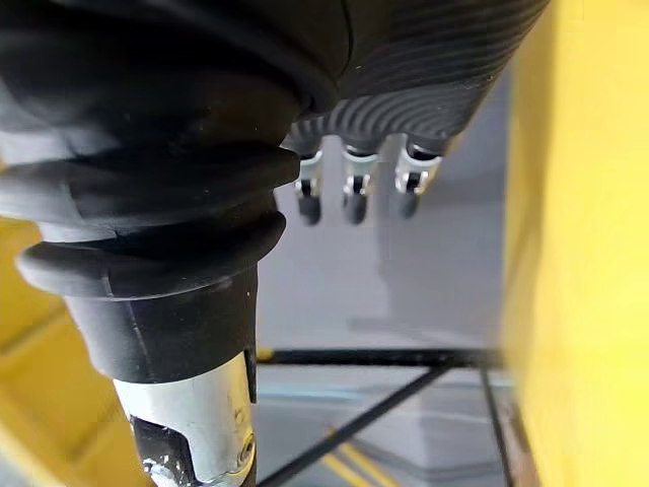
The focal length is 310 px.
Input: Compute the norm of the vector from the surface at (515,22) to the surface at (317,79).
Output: ~51 mm
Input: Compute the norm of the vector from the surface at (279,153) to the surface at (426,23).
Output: ~44 mm
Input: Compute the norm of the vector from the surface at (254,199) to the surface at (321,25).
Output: ~36 mm
